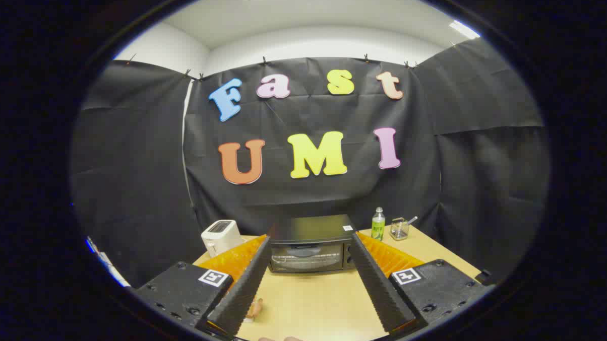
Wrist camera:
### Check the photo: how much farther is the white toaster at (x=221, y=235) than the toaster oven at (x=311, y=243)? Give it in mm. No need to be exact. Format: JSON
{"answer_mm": 109}

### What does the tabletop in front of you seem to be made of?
Wood

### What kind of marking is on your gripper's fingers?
Black-and-white square markers

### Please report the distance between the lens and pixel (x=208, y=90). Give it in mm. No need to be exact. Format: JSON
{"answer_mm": 1024}

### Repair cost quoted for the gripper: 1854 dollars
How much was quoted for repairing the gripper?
The repair was quoted at 1854 dollars.

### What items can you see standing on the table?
A white toaster, a toaster oven, a bottle and a small holder

